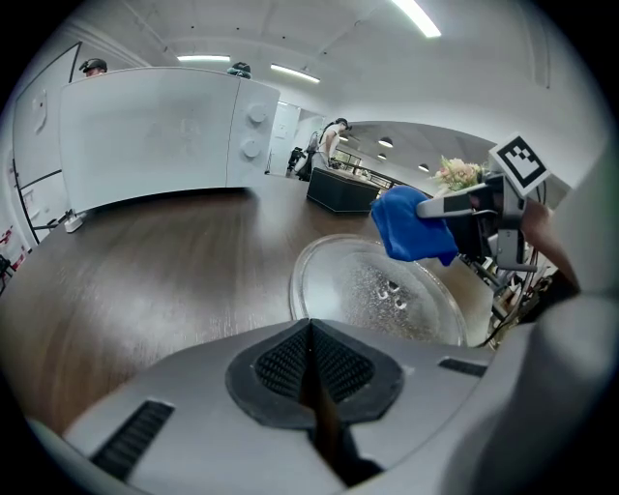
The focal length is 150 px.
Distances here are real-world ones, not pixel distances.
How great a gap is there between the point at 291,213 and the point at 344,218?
14.3 centimetres

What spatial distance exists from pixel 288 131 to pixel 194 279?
543.3 centimetres

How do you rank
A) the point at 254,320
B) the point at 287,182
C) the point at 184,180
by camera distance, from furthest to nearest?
the point at 287,182 > the point at 184,180 > the point at 254,320

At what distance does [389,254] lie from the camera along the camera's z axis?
208mm

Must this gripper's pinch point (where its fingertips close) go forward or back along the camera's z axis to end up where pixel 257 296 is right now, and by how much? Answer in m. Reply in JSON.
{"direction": "forward", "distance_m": 0.022}

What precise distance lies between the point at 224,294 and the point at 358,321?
13.2cm

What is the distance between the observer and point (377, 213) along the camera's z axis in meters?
0.219

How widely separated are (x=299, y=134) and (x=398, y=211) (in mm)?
5694

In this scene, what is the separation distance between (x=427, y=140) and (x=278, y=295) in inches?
186.33

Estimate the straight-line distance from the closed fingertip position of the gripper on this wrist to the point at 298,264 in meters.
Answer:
0.074

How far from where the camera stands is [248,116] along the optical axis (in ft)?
0.754

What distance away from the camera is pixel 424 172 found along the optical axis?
3421 millimetres

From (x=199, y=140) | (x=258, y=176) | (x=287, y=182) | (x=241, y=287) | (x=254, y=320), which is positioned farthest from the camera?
(x=287, y=182)

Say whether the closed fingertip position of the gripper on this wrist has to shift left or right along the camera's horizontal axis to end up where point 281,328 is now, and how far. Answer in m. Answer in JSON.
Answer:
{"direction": "left", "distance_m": 0.026}

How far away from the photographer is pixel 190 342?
79 millimetres

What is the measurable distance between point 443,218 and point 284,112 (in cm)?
541.9

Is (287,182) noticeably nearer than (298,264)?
No

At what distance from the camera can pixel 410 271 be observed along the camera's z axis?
0.757 ft

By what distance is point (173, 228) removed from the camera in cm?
17.1

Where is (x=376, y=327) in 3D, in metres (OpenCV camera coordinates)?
(0.072, 0.085, 0.135)

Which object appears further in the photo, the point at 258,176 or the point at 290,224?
the point at 258,176

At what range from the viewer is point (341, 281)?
6.69 inches

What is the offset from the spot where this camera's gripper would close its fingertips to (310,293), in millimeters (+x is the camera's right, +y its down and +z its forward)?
(-5, -6, 34)

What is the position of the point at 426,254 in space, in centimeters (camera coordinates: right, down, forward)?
(16.4, 1.1, 17.2)

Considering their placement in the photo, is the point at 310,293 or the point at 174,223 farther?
the point at 174,223

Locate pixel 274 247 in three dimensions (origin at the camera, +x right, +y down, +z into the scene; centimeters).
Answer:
(-4.8, 0.0, 20.1)

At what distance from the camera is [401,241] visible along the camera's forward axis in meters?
0.193
